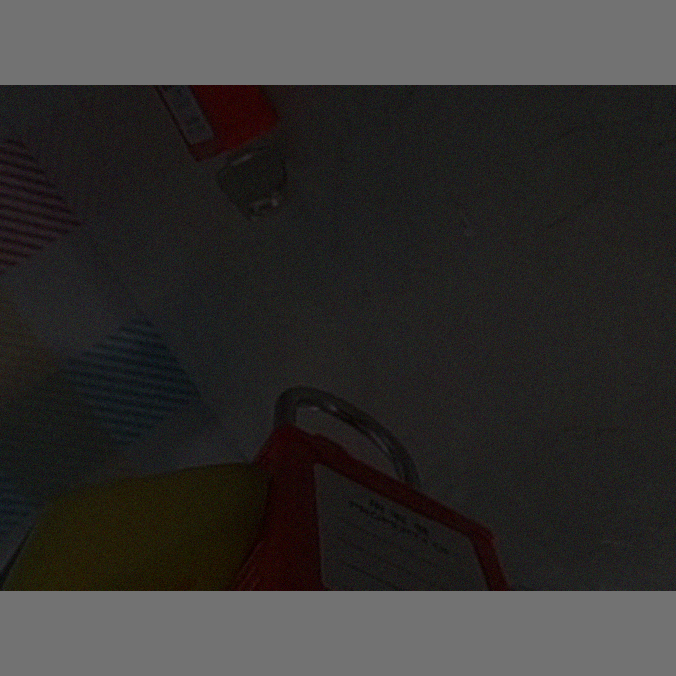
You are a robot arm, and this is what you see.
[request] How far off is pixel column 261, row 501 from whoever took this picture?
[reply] About 4.3 in.
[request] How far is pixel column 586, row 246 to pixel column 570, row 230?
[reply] About 0.2 in.
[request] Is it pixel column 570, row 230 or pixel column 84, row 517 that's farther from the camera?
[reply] Pixel column 570, row 230.
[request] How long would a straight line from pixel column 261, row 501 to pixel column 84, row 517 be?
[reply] About 1.0 in.
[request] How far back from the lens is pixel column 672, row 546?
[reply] About 10.0 in.
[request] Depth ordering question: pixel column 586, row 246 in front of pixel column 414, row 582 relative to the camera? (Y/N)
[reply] N.
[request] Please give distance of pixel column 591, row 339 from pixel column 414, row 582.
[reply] About 5.3 in.
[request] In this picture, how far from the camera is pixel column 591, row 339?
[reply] About 9.0 in.
